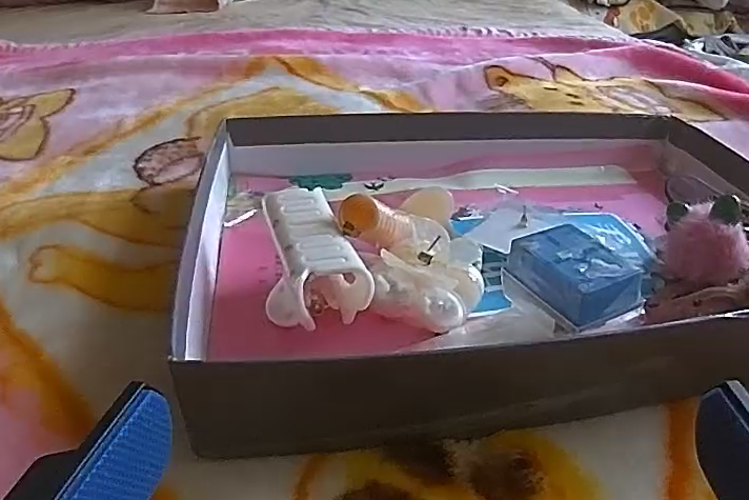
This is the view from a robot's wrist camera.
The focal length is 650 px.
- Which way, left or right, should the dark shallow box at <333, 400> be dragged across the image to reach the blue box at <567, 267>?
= right
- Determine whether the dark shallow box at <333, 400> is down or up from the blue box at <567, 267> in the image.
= down
